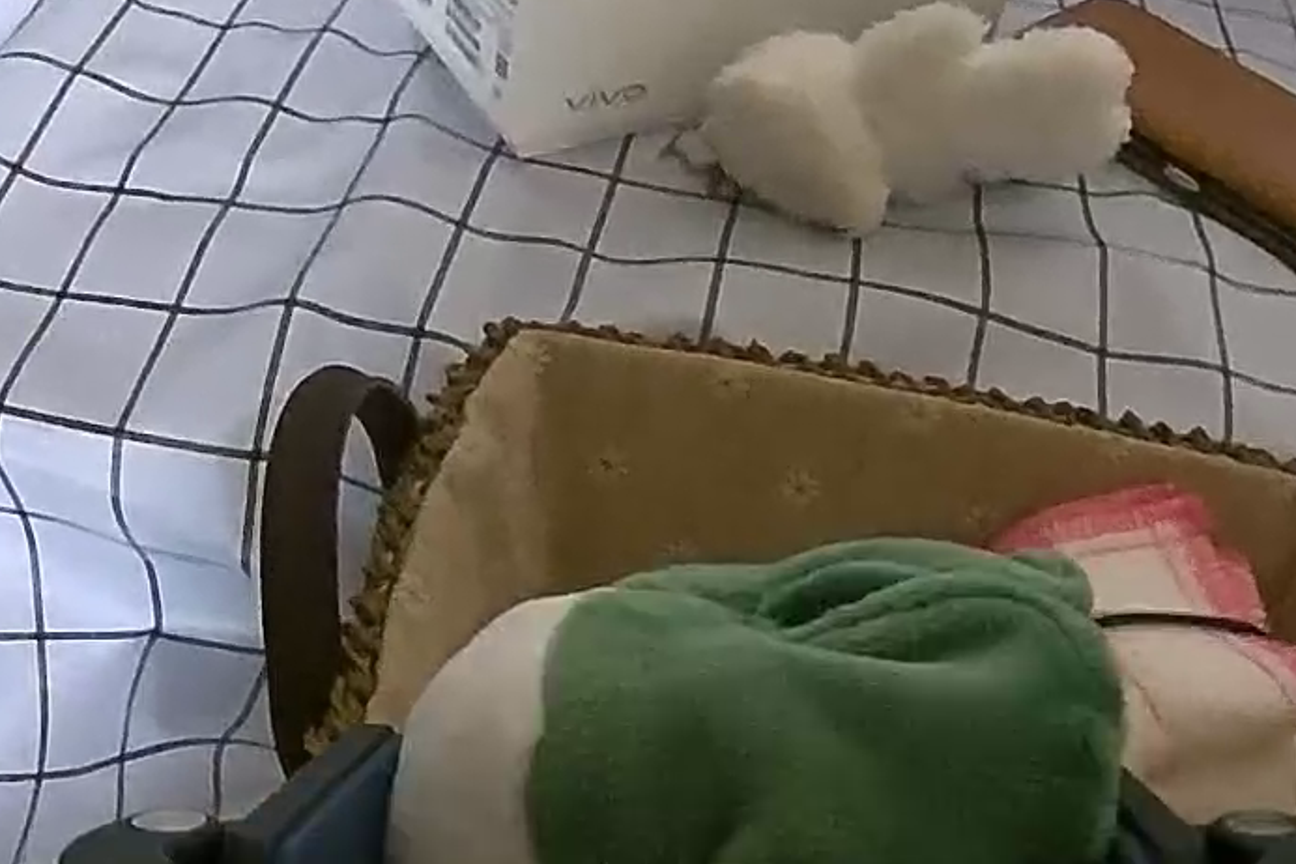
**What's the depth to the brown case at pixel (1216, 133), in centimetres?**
The camera is 41.4 centimetres from the brown case at pixel (1216, 133).

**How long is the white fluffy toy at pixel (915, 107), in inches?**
Looks like 4.5 inches.

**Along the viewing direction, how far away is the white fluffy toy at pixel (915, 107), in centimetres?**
35.4 centimetres, roughly.

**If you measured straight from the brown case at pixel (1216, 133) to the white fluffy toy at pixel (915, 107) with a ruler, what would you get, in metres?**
Just about 0.121 metres.

